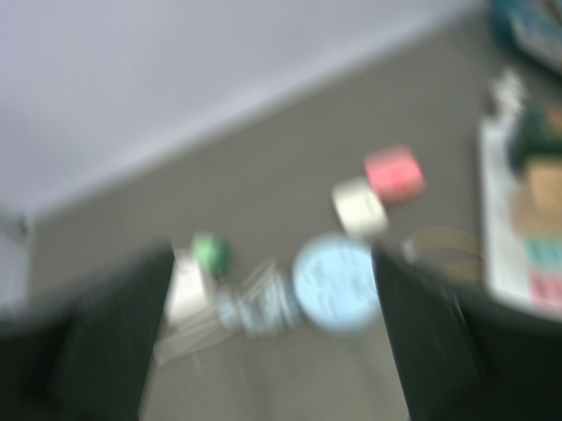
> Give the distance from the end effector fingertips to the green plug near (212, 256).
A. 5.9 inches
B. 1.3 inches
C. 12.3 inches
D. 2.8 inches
C
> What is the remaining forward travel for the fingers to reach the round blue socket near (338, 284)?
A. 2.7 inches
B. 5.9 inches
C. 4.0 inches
C
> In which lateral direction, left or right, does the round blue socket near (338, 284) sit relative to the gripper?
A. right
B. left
A
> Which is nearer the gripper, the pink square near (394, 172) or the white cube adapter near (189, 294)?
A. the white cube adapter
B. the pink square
A
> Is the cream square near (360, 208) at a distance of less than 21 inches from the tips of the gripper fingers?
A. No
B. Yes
B
